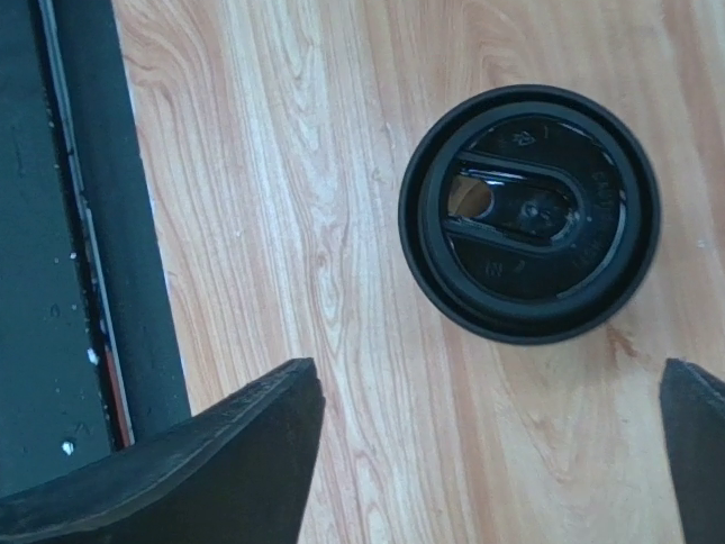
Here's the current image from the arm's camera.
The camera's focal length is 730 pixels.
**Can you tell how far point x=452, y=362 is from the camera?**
I'd estimate 33.7 centimeters.

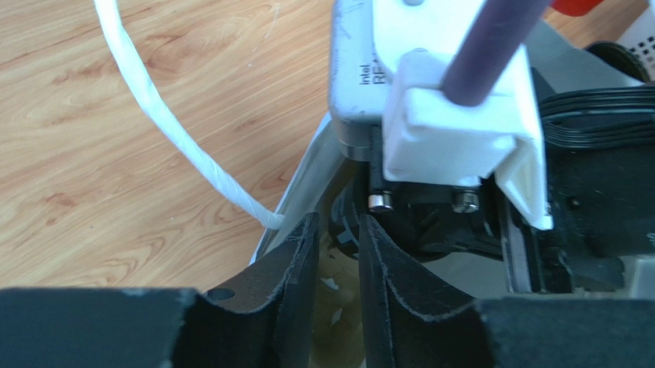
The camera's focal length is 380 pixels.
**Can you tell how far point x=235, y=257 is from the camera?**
I'd estimate 37.0 centimeters.

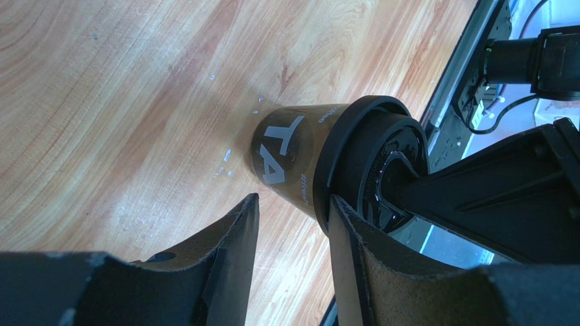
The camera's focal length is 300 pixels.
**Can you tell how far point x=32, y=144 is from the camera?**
I'd estimate 14.2 centimeters.

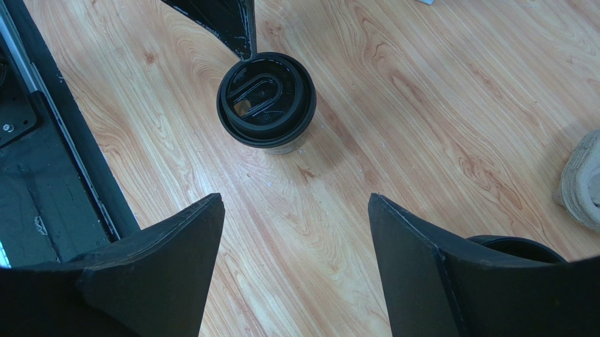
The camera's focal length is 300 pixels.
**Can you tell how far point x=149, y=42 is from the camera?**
I'd estimate 40.9 centimeters.

